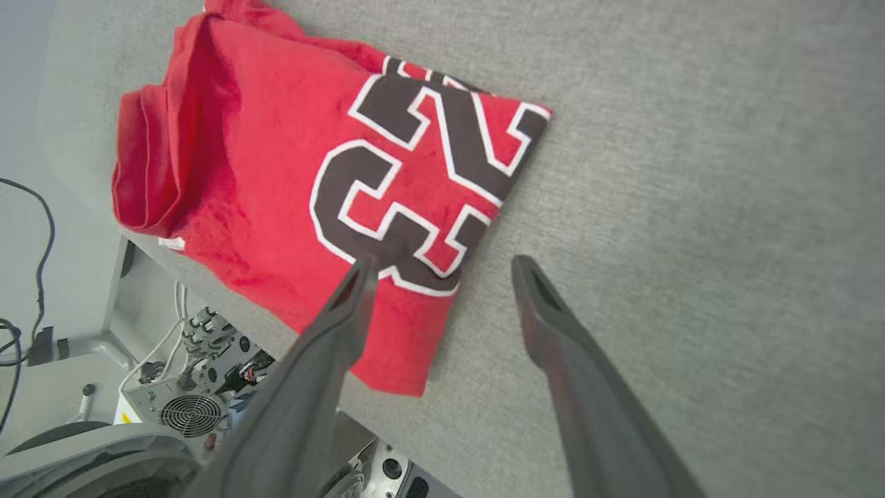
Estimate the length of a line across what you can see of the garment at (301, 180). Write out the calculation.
True size ≈ 14.3 cm
Edge pixels: (248, 296), (365, 44)
Size in pixels = √((365 - 248)² + (296 - 44)²) = 278 px
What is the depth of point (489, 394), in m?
0.159
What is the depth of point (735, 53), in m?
0.112
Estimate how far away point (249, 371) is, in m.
0.560
